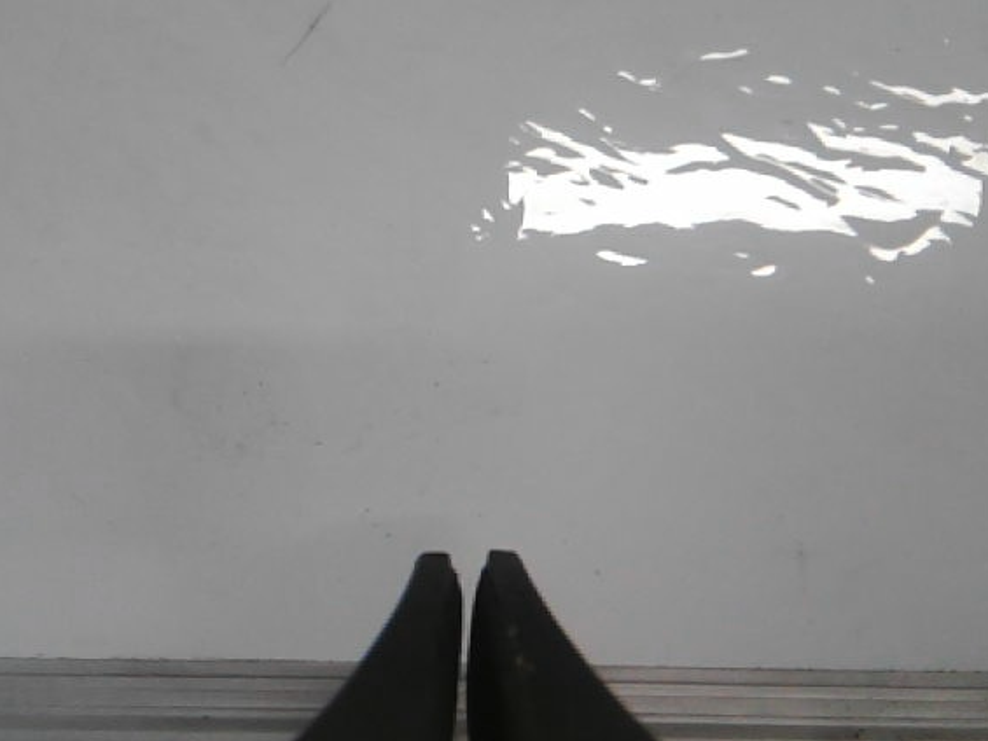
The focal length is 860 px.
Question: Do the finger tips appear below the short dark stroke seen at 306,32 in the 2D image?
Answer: Yes.

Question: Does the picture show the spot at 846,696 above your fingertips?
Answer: No.

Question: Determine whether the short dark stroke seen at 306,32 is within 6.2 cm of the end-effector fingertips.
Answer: No.

